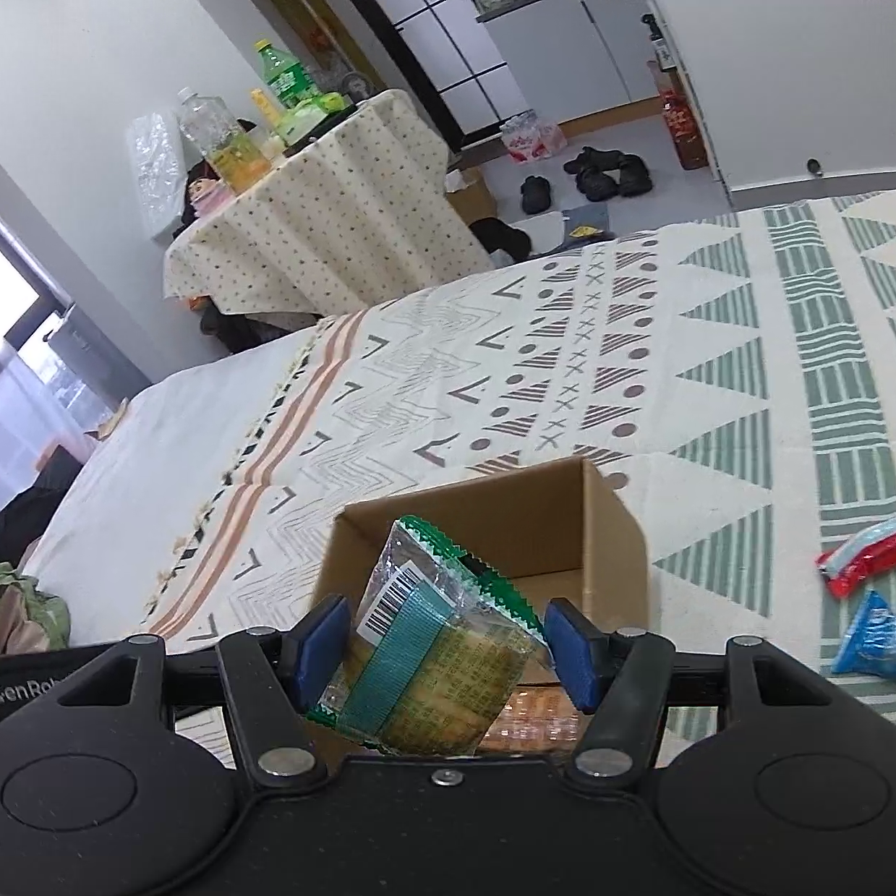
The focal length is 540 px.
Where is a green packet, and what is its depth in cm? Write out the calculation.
Position in the image: (445, 634)
Edge pixels: (355, 615), (515, 685)
Span in the image = sqrt((515 - 355)^2 + (685 - 615)^2) = 175 px
Actual span ≈ 4.2 cm
Distance = focal length * actual span / span in the image = 540 * 4.2 / 175 = 13.0 cm
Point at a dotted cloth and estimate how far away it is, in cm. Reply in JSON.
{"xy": [349, 226], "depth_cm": 84.0}
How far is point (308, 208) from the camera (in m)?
0.780
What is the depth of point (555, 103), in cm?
214.5
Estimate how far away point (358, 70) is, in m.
2.531
